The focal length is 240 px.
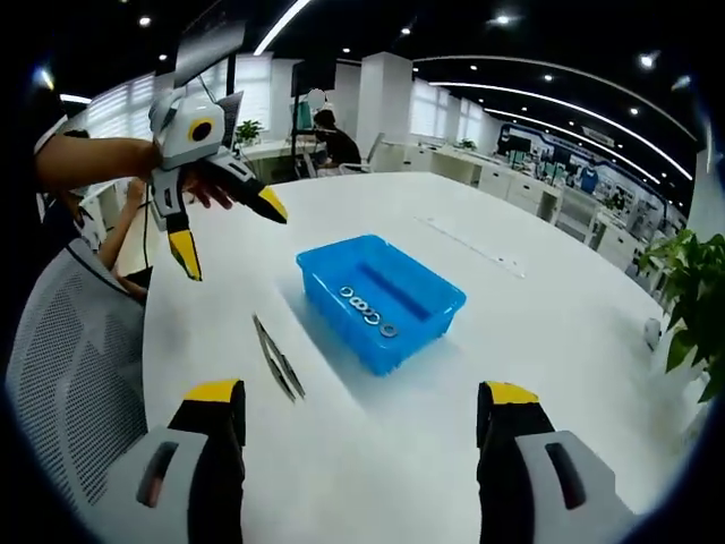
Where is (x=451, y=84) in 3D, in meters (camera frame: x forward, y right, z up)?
(3.636, 1.839, 4.113)

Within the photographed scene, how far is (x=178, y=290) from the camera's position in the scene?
27.5 cm

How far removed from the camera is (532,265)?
423 millimetres

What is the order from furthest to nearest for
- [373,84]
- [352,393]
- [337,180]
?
[373,84], [337,180], [352,393]

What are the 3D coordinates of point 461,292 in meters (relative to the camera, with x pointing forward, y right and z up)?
(0.240, 0.102, -0.017)

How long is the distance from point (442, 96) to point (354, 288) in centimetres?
581.3

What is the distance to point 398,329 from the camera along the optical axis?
0.852 ft

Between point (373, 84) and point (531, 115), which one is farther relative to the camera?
point (531, 115)

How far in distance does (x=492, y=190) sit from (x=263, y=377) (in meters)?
2.737

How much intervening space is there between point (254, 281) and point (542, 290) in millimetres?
479

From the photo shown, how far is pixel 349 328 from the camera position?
21.8cm

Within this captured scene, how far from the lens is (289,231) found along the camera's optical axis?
1.454 feet

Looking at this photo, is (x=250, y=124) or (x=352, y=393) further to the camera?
(x=250, y=124)

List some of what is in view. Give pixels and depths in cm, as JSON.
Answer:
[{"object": "tweezers", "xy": [278, 357], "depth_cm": 21.7}]

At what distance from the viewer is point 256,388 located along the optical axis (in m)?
0.186

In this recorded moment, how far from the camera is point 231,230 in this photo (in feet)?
1.435

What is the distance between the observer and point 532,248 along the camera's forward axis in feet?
1.626

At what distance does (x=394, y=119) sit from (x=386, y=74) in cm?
93.8
